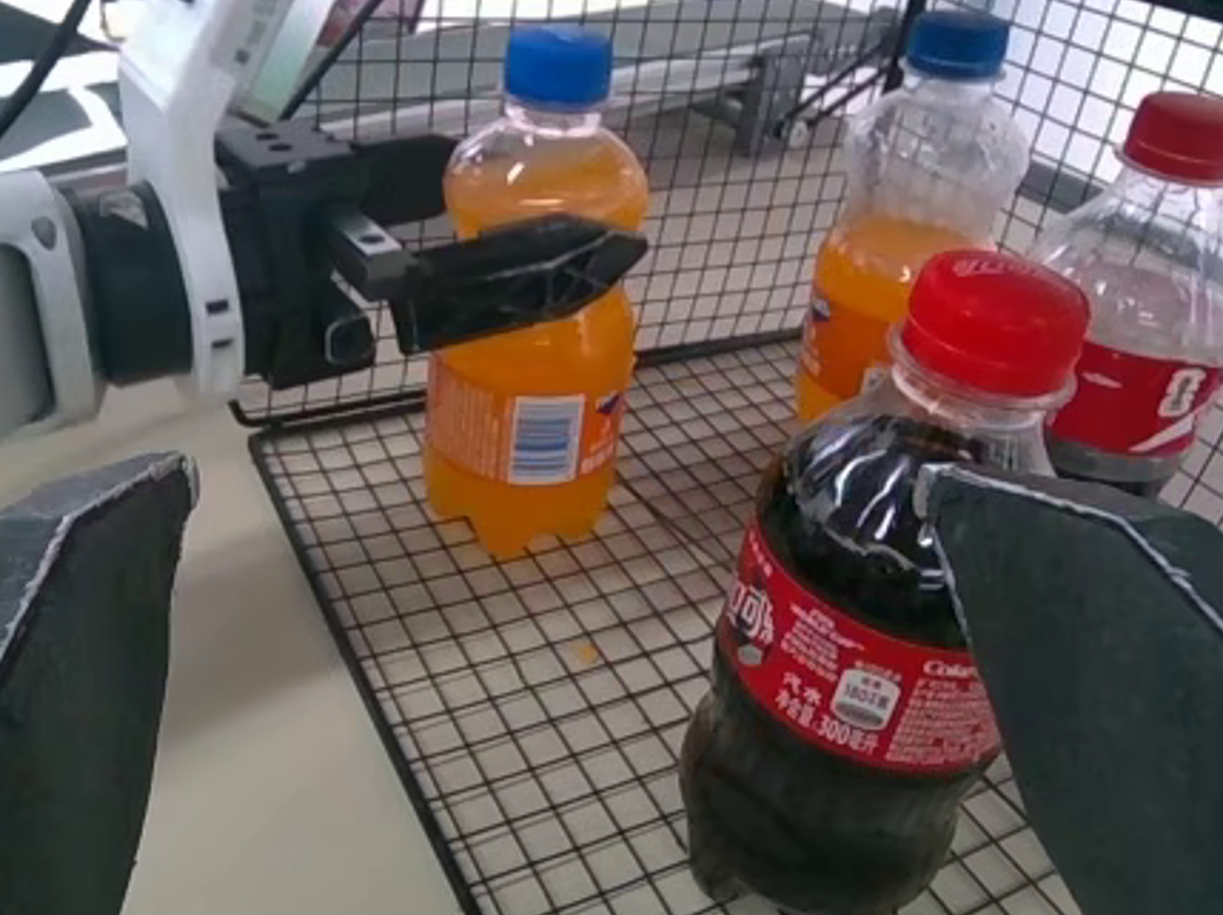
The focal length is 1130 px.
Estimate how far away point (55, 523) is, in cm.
7.5
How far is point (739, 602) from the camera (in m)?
0.23
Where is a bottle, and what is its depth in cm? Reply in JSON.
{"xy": [839, 736], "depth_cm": 21.6}
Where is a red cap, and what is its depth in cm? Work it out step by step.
Pixel: (996, 323)
Endpoints: (914, 295), (1079, 350)
Size in pixels = √((1079 - 914)² + (350 - 295)²) = 174 px
True size ≈ 2.9 cm
Depth = focal length × true size / size in pixels = 1130 × 2.9 / 174 = 18.8 cm
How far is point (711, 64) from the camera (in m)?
0.66
